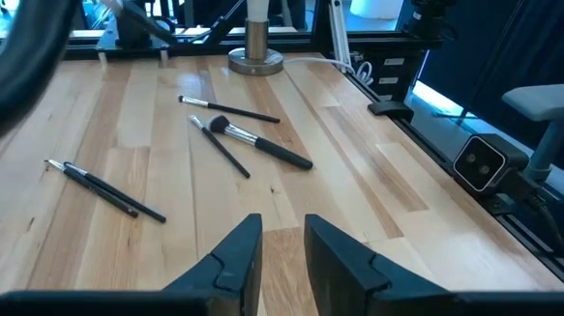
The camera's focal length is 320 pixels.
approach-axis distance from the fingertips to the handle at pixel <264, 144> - 10 inches
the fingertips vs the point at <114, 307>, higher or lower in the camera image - higher
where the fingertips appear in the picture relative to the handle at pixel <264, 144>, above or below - below
